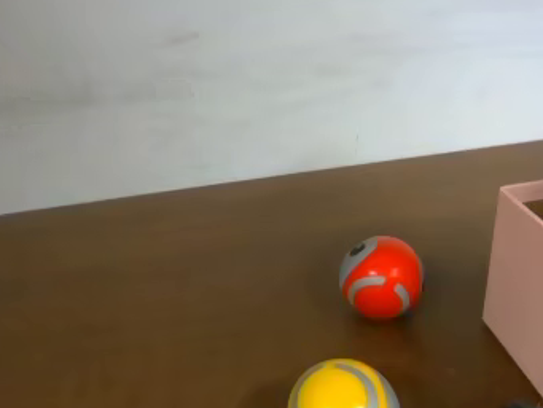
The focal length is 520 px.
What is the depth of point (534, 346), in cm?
29.3
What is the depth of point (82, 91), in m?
0.56
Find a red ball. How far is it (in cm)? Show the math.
Pixel: (382, 268)
Endpoints: (339, 277), (421, 277)
Span in pixels = 421 - 339 = 82 px
Physical span ≈ 5.5 cm
Distance from the camera = focal length · physical span / span in pixels = 520 · 5.5 / 82 = 34.9 cm
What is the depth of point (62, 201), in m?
0.62
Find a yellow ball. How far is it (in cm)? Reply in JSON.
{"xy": [343, 400], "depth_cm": 24.8}
